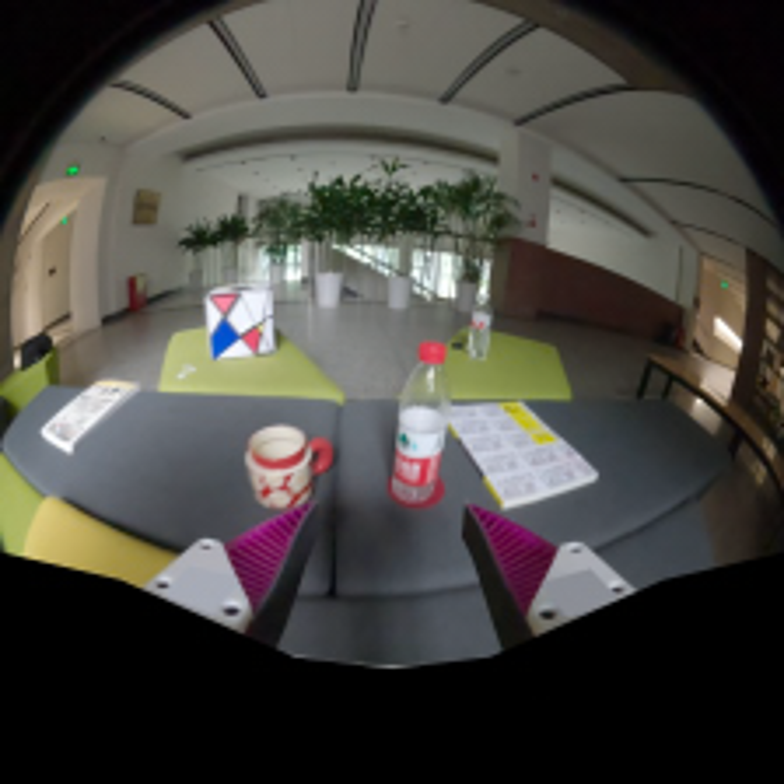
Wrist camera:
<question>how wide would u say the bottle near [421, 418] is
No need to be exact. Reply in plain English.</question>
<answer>Best guess: 0.06 m.</answer>
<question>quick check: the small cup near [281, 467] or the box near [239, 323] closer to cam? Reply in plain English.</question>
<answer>Should be the small cup.</answer>
